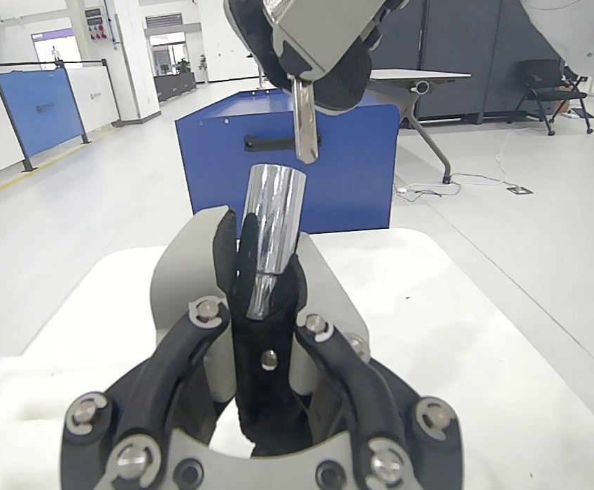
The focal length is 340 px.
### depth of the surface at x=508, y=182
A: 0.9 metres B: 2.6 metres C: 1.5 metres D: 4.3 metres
B

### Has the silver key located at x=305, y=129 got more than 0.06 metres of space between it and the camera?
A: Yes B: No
A

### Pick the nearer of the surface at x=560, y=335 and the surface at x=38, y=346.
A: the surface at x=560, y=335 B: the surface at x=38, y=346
B

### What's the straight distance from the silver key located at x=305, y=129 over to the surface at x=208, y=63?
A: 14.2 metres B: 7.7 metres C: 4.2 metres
B

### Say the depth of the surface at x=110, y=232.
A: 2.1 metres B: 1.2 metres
A

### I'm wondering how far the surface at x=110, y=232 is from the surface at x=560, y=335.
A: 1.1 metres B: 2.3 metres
B

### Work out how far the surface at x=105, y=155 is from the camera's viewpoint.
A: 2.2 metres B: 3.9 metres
B

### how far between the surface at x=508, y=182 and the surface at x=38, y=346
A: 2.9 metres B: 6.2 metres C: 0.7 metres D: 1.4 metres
A

